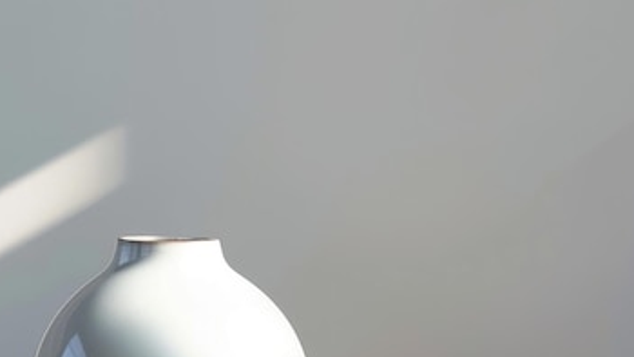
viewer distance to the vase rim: 5.5ft
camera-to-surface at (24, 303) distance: 5.9ft
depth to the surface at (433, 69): 5.8ft
